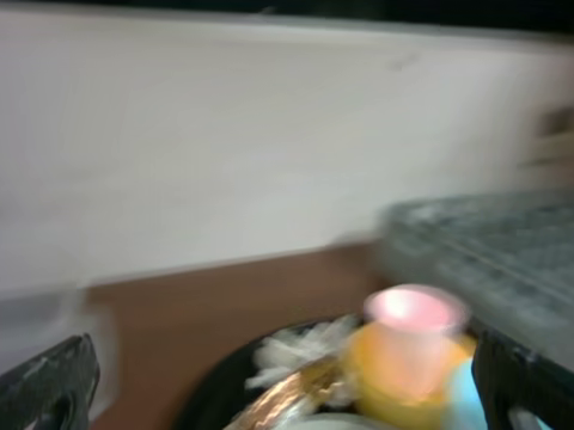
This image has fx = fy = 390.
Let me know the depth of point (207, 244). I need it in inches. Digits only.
26.0
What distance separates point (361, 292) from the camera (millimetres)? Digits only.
569
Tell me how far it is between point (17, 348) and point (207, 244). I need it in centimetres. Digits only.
36.7
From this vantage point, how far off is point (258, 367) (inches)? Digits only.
15.6
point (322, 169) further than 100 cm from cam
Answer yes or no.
No
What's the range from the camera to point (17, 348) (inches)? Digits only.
12.1
